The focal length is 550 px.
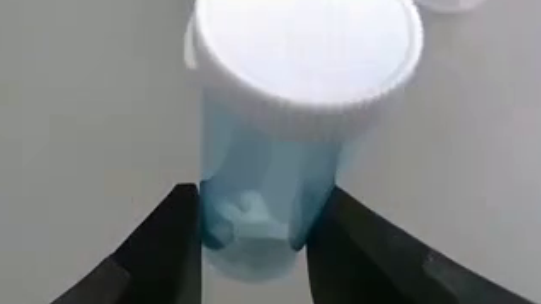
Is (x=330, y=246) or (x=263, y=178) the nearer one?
(x=263, y=178)

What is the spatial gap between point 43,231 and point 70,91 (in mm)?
85

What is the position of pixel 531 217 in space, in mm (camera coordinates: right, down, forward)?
(120, 30, 275)

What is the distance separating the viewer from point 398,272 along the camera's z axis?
7.3cm

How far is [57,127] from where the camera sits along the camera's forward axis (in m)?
0.278

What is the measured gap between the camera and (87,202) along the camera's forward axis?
25.5 centimetres

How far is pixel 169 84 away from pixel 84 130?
0.053 meters

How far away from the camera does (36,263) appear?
9.26 inches

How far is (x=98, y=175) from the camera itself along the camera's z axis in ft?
0.867

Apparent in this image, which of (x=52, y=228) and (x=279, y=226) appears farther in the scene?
(x=52, y=228)

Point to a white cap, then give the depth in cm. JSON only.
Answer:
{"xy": [302, 36], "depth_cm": 5.7}

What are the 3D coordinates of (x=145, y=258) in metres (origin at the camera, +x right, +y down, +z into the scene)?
(-0.017, 0.014, 0.073)

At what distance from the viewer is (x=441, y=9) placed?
35.4cm

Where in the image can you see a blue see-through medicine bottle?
(263, 156)

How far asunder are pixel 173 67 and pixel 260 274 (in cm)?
22.9

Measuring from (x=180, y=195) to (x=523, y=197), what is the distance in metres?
0.227

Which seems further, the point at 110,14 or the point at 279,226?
the point at 110,14

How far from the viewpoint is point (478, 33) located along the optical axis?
34.8cm

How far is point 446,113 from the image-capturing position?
1.011 ft
